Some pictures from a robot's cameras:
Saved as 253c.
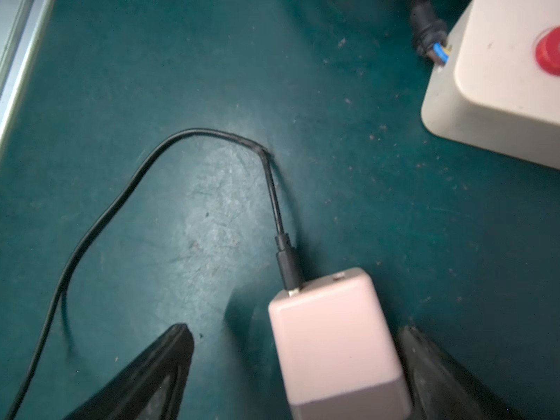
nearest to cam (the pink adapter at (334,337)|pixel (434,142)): the pink adapter at (334,337)
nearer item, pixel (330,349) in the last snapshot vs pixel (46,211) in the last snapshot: pixel (330,349) in the last snapshot
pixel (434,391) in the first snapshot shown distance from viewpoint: 2.9 inches
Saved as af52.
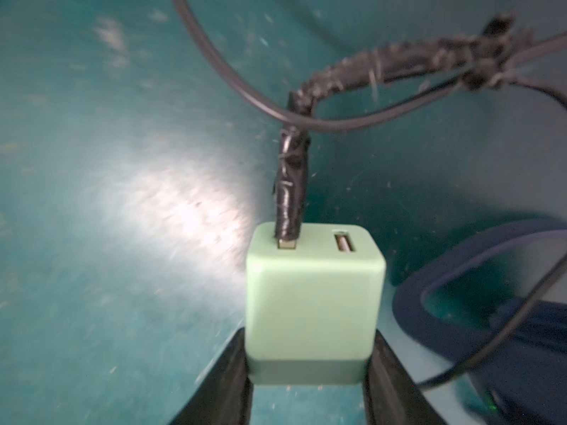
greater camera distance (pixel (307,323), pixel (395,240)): pixel (395,240)
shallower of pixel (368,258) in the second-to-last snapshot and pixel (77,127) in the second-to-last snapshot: pixel (368,258) in the second-to-last snapshot
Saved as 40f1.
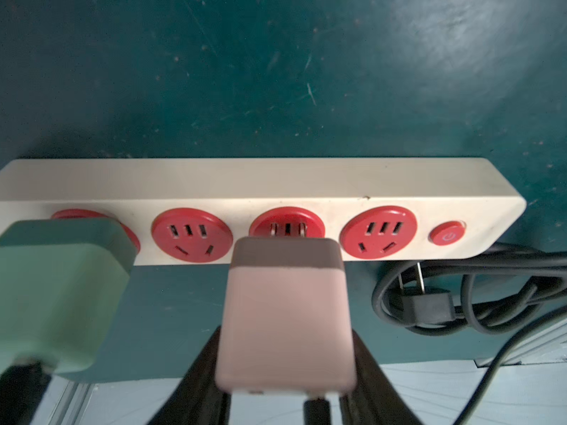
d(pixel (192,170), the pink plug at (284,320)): 2.9 inches
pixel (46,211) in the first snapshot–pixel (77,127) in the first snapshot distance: 1.9 inches
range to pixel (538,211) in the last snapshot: 6.1 inches
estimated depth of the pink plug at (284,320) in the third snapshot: 2.9 inches
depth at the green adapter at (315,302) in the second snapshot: 2.8 inches
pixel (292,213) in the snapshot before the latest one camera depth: 2.8 inches
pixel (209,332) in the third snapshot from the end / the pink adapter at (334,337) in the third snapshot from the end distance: 2.5 inches
